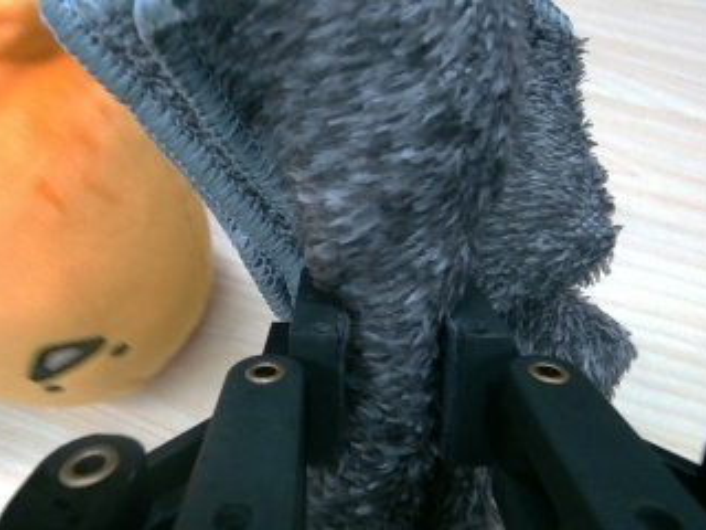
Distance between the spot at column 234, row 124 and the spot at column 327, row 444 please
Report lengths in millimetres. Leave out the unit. 53
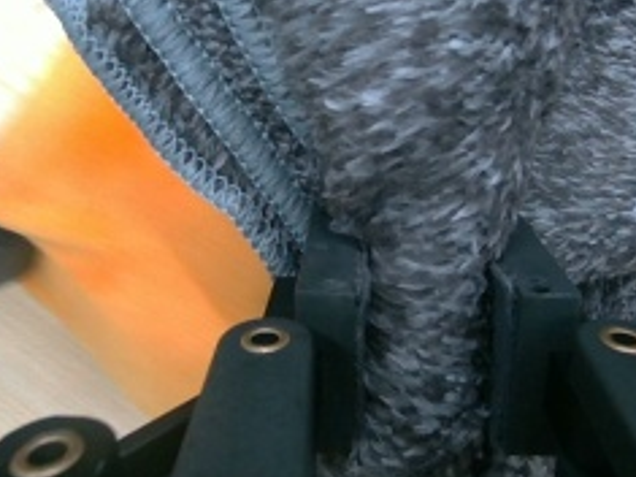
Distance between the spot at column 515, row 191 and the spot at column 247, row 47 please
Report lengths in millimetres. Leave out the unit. 44
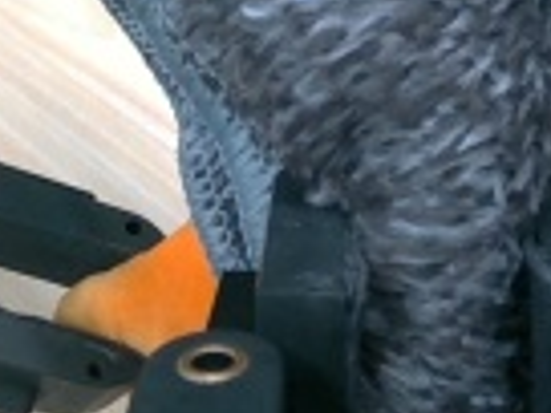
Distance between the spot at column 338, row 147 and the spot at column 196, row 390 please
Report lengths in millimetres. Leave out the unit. 28
